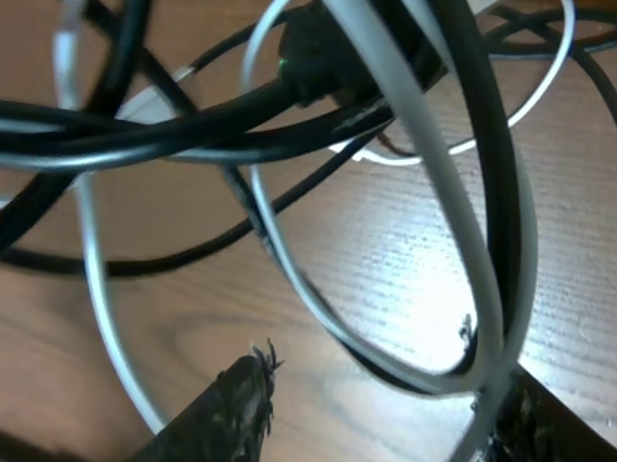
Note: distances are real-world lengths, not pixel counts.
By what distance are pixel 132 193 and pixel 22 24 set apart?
0.119m

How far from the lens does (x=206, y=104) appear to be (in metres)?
0.267

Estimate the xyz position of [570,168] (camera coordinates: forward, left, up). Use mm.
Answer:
(195, -113, 27)

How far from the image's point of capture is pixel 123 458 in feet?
1.357

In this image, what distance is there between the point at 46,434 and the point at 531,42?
491 millimetres

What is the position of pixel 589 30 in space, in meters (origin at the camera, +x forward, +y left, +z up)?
(0.177, -0.110, 0.079)

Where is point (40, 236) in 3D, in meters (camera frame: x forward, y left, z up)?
(0.365, 0.190, -0.004)

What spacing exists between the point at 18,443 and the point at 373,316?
40.3 cm

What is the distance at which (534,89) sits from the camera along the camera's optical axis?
0.192 m

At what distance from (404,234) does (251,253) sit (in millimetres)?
94

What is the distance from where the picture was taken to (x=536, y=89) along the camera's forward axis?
19.2 centimetres

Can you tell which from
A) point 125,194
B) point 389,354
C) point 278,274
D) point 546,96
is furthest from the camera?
point 125,194

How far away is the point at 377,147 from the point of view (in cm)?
23.1

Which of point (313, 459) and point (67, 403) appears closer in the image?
point (313, 459)

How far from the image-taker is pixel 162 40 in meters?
0.267

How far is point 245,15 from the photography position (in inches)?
9.47

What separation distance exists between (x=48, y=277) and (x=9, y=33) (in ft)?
0.554

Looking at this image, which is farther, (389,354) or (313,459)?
(313,459)

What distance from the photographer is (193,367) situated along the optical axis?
340 mm

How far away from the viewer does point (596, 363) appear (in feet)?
0.707

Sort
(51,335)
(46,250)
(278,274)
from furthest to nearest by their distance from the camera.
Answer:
(51,335), (46,250), (278,274)

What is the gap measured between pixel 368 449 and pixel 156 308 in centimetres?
16.7

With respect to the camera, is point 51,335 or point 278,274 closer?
point 278,274
